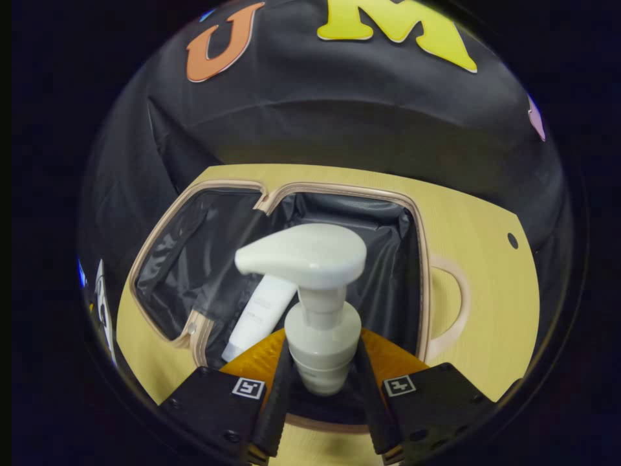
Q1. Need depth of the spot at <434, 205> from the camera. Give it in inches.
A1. 15.8 inches from the camera.

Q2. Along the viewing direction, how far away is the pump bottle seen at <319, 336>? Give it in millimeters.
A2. 95 millimeters or so.

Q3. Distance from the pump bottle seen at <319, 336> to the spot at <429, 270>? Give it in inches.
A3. Around 7.1 inches, point to point.

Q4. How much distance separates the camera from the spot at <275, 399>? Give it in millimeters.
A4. Approximately 58 millimeters.

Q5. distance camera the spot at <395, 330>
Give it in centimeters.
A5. It's about 21.3 centimeters away.

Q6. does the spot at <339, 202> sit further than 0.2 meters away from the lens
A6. yes

